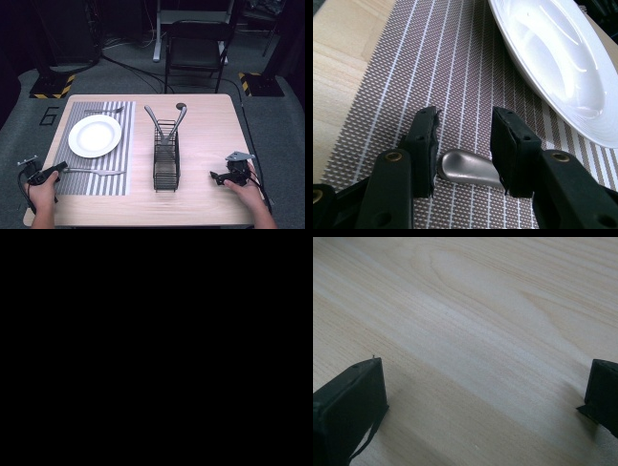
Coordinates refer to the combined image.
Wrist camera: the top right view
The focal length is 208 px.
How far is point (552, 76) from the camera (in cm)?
21.9
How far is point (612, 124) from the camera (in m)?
0.19
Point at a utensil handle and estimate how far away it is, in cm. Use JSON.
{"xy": [466, 167], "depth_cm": 11.6}
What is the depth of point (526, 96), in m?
0.18
